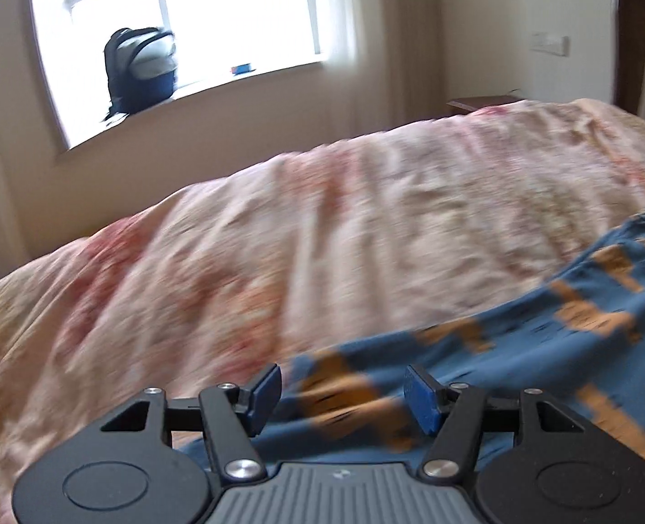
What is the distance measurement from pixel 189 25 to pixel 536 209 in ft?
6.931

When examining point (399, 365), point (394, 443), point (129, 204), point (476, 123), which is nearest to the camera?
point (394, 443)

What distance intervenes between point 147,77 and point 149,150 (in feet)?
1.139

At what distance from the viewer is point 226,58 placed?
167.5 centimetres

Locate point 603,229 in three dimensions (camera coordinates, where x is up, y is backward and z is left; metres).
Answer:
(0.044, -0.281, -0.312)

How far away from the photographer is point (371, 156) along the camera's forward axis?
41.0cm

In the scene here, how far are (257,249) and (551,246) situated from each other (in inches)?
11.14

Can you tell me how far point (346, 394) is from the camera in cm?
18.6

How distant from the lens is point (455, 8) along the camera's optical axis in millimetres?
1209

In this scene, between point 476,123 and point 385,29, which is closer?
point 476,123

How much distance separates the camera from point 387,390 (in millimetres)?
190

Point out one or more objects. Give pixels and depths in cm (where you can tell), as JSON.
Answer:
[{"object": "nightstand", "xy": [480, 103]}, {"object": "wrinkled pink floral cover", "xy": [339, 229], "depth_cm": 31.9}, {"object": "dark backpack", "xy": [141, 67], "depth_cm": 116.1}]

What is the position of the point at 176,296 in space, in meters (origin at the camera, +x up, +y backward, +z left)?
(-0.027, -0.268, 0.124)

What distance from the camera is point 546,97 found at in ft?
3.349

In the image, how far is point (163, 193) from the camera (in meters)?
1.445

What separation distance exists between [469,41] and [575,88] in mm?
597

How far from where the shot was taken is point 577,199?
1.039 ft

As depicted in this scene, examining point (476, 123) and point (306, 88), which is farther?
point (306, 88)
